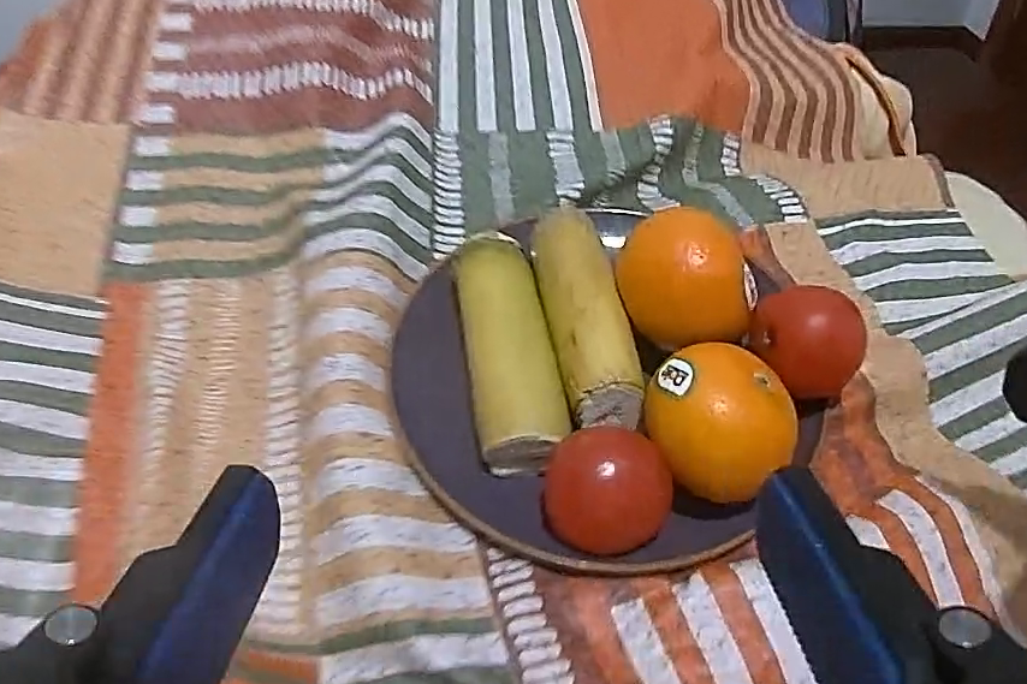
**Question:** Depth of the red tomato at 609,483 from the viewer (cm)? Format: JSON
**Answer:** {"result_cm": 25.0}

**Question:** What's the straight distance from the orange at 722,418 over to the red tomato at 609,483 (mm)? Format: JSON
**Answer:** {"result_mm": 47}

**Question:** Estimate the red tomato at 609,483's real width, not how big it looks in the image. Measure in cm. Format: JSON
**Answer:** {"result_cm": 4.6}

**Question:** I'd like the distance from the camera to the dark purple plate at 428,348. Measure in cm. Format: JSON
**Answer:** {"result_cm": 32.5}

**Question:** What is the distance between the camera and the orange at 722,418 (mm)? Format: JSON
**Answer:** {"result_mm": 255}

